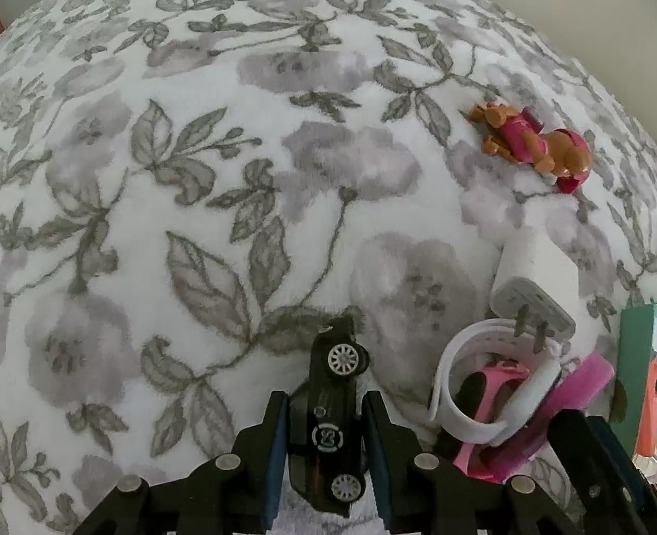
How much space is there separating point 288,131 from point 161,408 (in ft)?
0.470

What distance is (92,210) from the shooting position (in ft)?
0.438

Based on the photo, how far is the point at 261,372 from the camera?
12.4cm

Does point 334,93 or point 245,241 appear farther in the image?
point 334,93

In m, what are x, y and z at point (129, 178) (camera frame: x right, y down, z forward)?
(-0.100, -0.049, 0.140)

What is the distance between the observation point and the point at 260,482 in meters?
0.066

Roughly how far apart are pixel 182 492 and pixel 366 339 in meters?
0.094

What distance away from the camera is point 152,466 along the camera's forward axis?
10.6cm

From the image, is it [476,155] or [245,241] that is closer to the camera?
[245,241]

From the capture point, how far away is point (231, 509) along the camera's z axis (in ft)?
0.191

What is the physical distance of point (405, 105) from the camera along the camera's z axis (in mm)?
171

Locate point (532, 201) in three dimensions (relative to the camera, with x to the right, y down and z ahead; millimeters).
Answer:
(121, -44, 166)

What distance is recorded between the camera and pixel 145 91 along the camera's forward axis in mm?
157

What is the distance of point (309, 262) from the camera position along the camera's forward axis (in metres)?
0.139

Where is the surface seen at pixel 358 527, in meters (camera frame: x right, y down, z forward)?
(0.014, 0.113, 0.109)

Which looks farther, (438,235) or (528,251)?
(438,235)

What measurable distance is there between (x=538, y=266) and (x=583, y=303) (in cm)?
7.7

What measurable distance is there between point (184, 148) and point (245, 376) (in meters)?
0.116

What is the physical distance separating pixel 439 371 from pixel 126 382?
0.427 ft

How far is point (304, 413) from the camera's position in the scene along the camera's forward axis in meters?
0.105

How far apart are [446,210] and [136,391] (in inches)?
6.59
